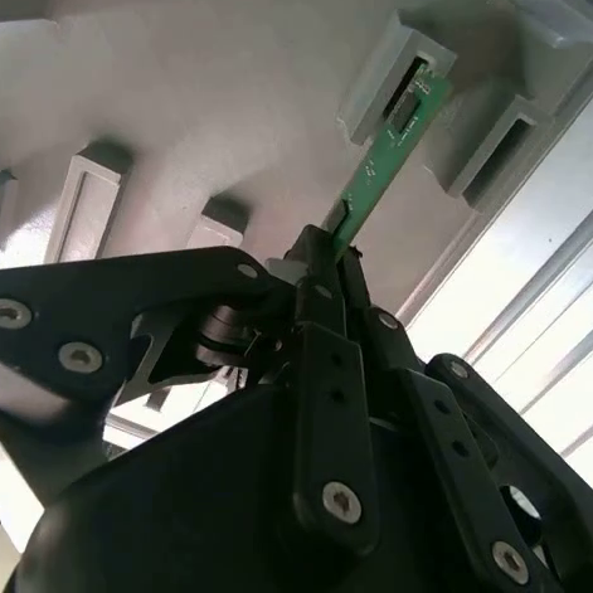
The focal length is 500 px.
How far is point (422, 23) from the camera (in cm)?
15.5
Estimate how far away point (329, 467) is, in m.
0.070
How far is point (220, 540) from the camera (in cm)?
6.1
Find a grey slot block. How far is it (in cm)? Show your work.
Location: (403, 44)
Opposite edges: (350, 139), (426, 36)
Apparent span = sqrt((426 - 350)**2 + (139 - 36)**2) = 128 px
Actual span ~ 3.5 cm
Distance = focal length * actual span / apparent span = 500 * 3.5 / 128 = 13.7 cm
